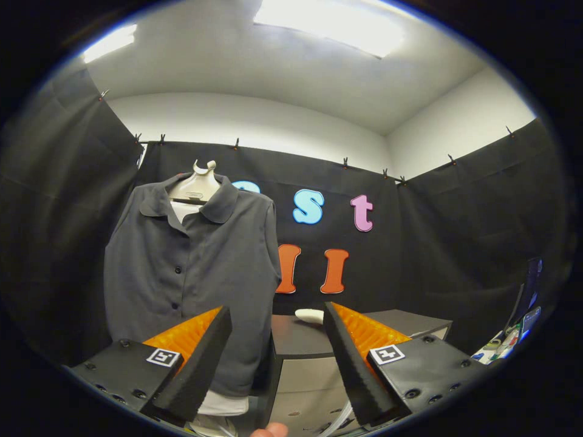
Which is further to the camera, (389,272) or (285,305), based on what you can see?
(389,272)

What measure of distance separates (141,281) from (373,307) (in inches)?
57.27

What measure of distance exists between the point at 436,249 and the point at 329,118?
2396 mm

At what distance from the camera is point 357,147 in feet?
8.21

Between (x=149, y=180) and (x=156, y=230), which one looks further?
(x=149, y=180)

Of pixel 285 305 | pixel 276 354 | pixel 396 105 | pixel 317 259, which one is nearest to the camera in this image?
pixel 276 354

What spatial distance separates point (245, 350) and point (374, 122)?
330.4 centimetres

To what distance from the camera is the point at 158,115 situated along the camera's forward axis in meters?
1.79

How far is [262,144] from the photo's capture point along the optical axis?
207.1 centimetres

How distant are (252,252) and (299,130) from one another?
7.525 ft

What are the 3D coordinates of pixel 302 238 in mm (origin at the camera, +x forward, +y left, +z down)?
(1245, -72, 146)

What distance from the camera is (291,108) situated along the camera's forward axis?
237.8 centimetres

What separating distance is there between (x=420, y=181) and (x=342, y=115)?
5.777ft

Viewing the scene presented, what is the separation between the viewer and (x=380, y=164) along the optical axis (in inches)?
100.08

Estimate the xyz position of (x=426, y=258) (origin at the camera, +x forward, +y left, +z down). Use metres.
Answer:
(1.260, -1.058, 0.337)

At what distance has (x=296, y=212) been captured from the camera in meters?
1.29

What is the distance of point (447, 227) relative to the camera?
114.6 centimetres

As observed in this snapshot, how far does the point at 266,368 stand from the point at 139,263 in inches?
17.65

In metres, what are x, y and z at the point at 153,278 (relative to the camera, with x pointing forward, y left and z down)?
(0.374, 0.329, 0.165)

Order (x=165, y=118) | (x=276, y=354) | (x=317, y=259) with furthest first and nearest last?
1. (x=165, y=118)
2. (x=317, y=259)
3. (x=276, y=354)

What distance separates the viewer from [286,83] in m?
2.00

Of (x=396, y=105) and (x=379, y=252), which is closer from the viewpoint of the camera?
(x=379, y=252)

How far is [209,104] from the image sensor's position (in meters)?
2.04
